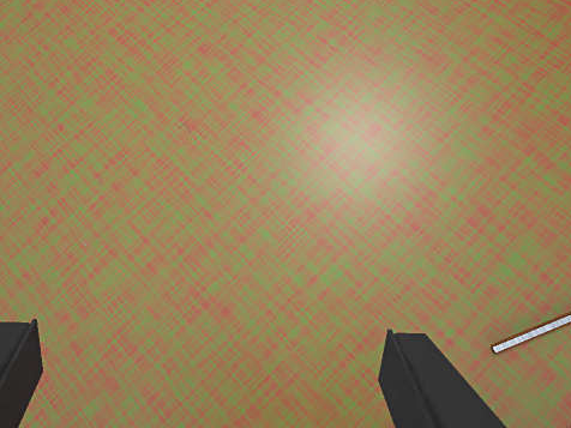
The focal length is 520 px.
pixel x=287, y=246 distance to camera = 17.9 cm
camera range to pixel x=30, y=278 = 18.1 cm
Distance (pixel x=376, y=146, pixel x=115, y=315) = 10.8 cm
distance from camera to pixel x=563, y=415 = 16.2 cm
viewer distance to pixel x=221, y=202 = 18.4 cm
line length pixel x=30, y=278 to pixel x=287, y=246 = 9.3 cm
